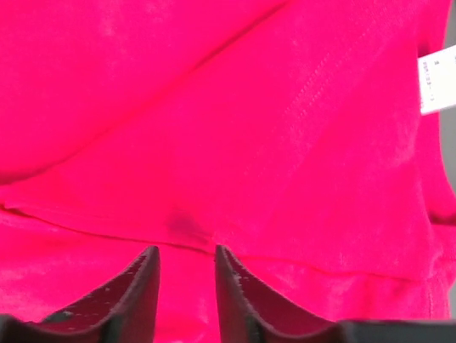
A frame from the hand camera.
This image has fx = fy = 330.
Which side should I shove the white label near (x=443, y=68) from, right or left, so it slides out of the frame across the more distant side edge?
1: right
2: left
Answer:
1
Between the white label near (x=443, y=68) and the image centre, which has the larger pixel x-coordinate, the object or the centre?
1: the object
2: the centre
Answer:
1
